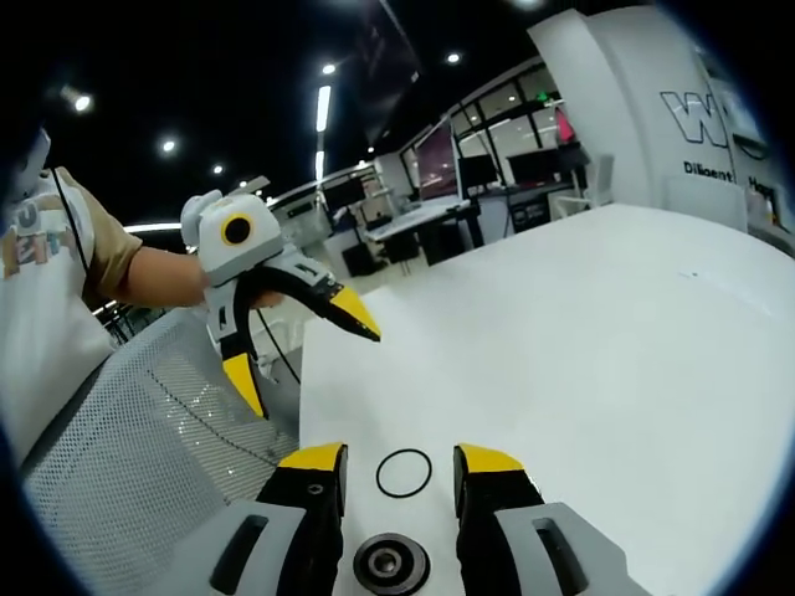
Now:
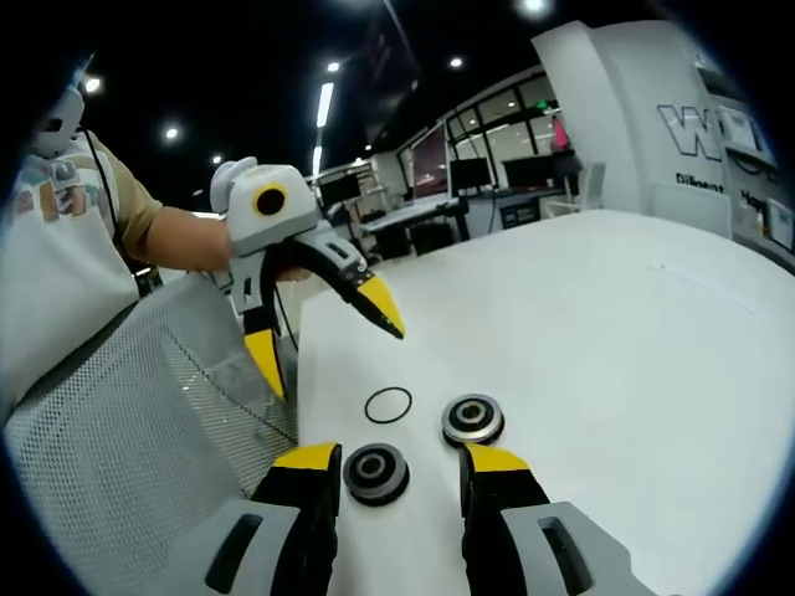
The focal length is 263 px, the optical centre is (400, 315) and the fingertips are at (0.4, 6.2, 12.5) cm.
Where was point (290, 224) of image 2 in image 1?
[258, 250]
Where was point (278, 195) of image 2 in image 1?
[244, 223]
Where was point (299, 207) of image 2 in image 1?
[265, 233]
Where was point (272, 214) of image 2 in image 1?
[240, 242]
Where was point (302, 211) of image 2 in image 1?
[268, 237]
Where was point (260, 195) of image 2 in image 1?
[227, 225]
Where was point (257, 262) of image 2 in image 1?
[230, 291]
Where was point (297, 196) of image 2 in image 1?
[262, 223]
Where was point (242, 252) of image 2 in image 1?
[216, 282]
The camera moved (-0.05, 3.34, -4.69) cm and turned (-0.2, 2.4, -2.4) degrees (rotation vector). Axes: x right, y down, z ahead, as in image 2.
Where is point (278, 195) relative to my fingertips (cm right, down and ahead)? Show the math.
Same point in image 1: (244, 223)
Lens distortion: significant, but it mostly cancels in the depth
Without the rotation = (244, 223) rotated by (0.2, -2.4, 2.4) degrees = (233, 213)
Disparity in x = 233 - 278 = -45 px
Pixels from centre = 233 - 400 = -167 px
Depth = (focal length · move right - pixels from centre · move ahead) / disparity = (263 · (-0.05) - (-167) · (-4.69)) / (-45) = (-13.15 - 783.23) / (-45) = -796.38 / (-45) = 17.7 cm
Right of the camera ≈ -9.7 cm
Down from the camera ≈ -9.5 cm
From the fingertips = (right, down, depth) - fingertips = (-9.7, -9.5, 17.7) - (0.4, 6.2, 12.5) = (-10.1, -15.7, 5.2) cm
Would the fingertips close on that exact spot? no
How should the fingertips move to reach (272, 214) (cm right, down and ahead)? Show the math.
Same point in image 1: (240, 242)
Lens distortion: significant, but it mostly cancels in the depth
Without the rotation = (240, 242) rotated by (0.2, -2.4, 2.4) degrees = (228, 232)
Disparity in x = 228 - 272 = -44 px
Pixels from centre = 228 - 400 = -172 px
Depth = (focal length · move right - pixels from centre · move ahead) / disparity = (263 · (-0.05) - (-172) · (-4.69)) / (-44) = (-13.15 - 806.68) / (-44) = -819.83 / (-44) = 18.6 cm
Right of the camera ≈ -10.5 cm
Down from the camera ≈ -8.3 cm
From the fingertips = (right, down, depth) - fingertips = (-10.5, -8.3, 18.6) - (0.4, 6.2, 12.5) = (-10.9, -14.5, 6.1) cm
Would the fingertips close on that exact spot? no
